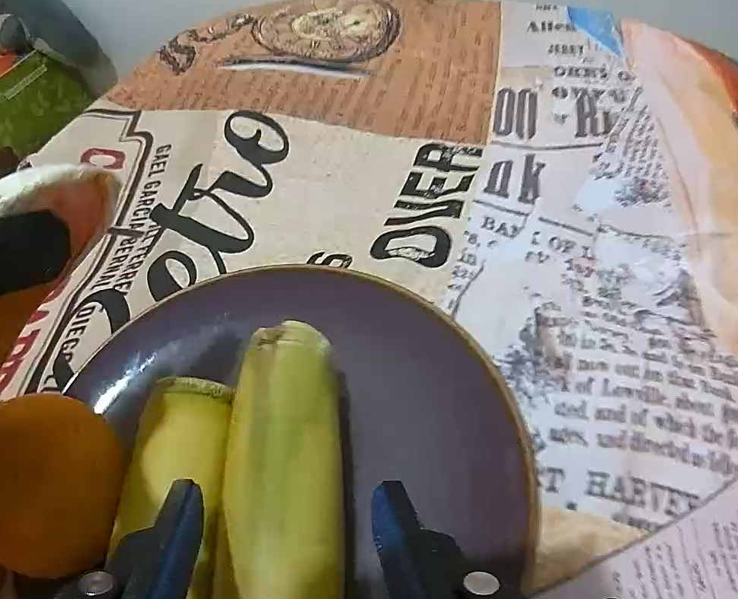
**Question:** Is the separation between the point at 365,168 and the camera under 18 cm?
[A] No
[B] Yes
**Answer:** A

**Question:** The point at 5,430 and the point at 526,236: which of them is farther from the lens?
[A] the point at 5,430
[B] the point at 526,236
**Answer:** B

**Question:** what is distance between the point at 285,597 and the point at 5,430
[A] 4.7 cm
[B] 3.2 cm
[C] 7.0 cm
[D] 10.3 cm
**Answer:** D

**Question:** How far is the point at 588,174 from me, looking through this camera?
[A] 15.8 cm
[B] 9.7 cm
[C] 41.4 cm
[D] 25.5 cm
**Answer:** D

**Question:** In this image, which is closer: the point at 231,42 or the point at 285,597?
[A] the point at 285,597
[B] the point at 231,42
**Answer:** A

